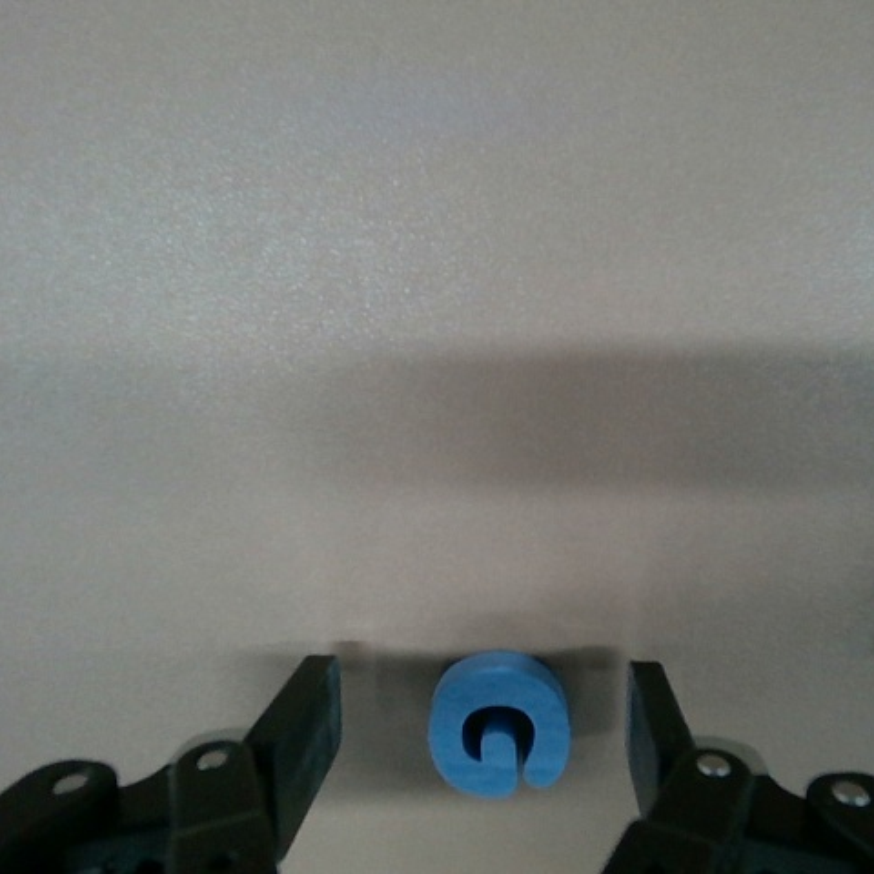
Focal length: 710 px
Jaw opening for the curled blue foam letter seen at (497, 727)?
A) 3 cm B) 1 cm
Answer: A
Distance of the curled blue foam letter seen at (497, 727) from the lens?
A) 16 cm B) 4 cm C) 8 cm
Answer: A
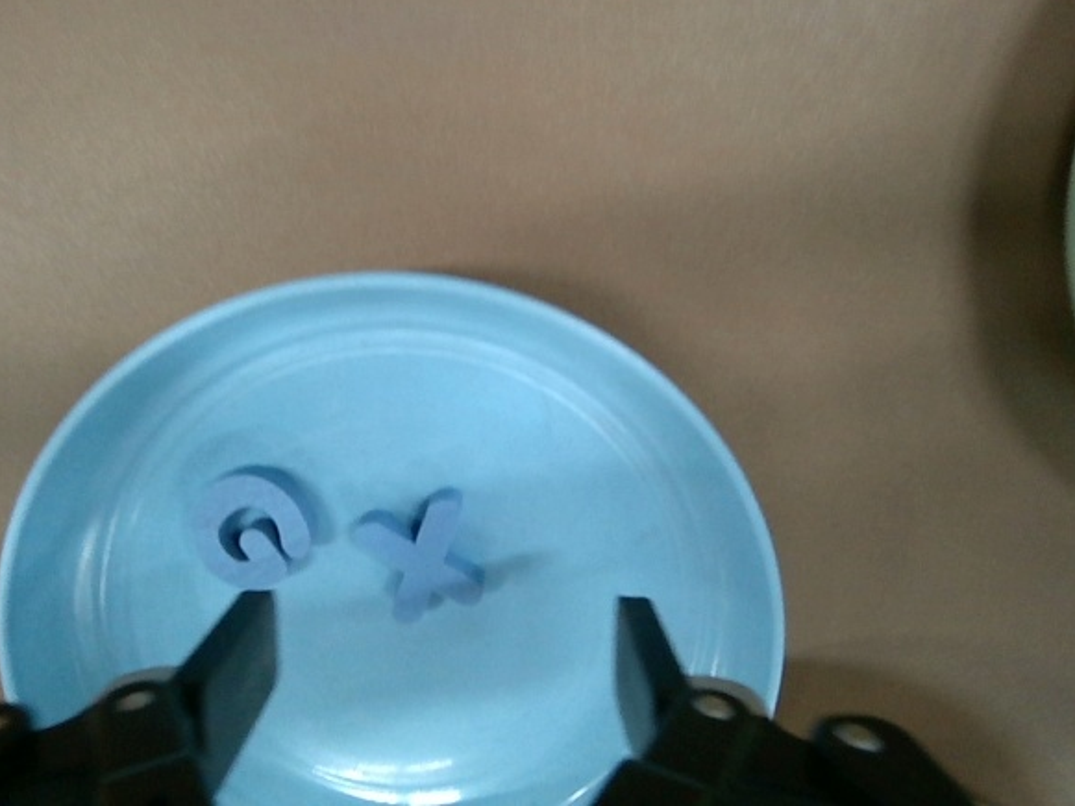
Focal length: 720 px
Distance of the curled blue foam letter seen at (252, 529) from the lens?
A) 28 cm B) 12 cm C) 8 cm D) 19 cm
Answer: D
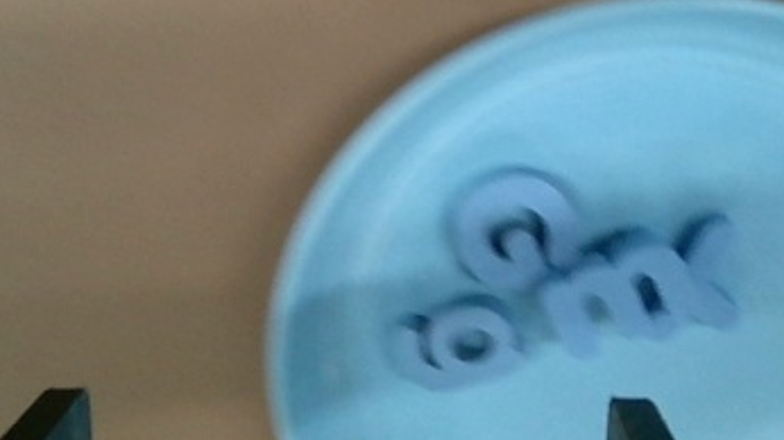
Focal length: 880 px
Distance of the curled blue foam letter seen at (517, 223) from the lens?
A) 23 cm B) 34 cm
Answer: A
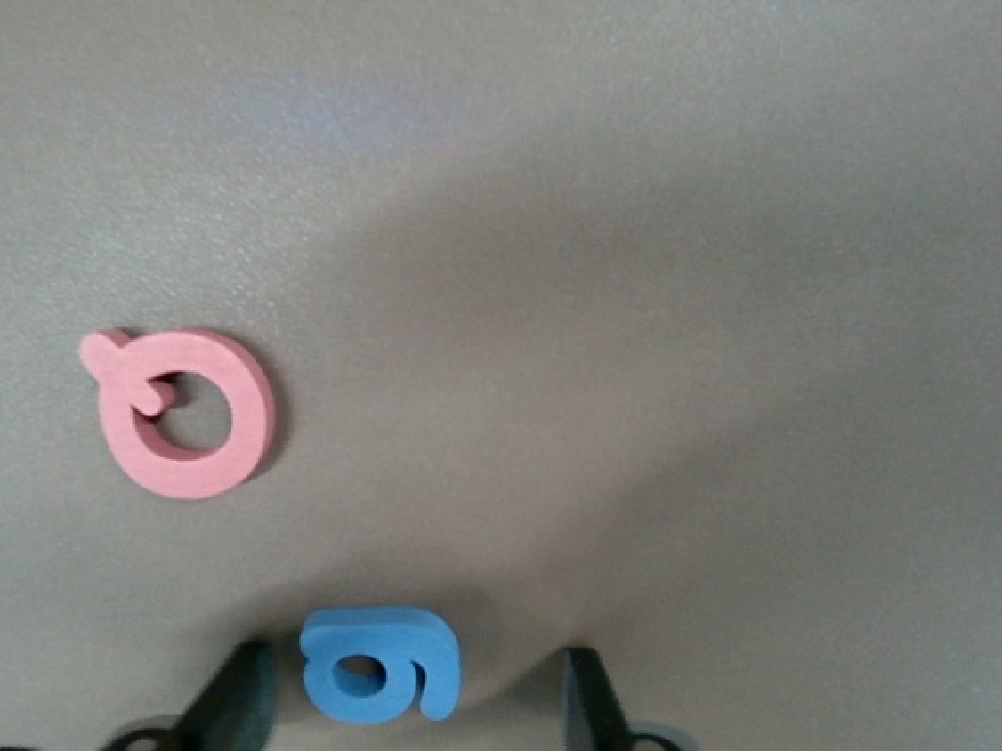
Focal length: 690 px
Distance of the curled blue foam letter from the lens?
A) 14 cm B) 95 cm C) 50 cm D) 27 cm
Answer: A
